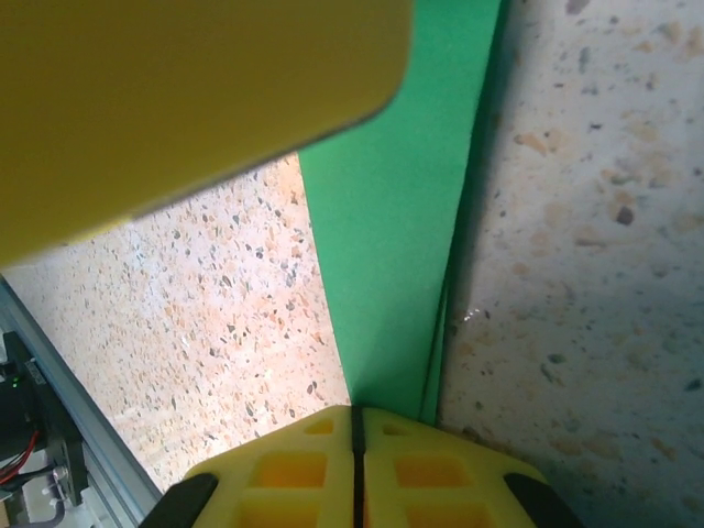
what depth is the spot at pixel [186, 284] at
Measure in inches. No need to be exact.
Depth: 6 in.

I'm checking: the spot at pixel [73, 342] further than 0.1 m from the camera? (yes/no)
yes

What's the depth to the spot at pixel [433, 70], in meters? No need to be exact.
Estimated at 0.06 m.

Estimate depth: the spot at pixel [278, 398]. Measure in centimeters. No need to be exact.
I'd say 12 cm.

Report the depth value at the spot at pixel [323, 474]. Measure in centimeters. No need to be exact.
Approximately 7 cm.

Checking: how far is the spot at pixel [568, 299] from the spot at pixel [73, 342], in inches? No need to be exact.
roughly 12 in

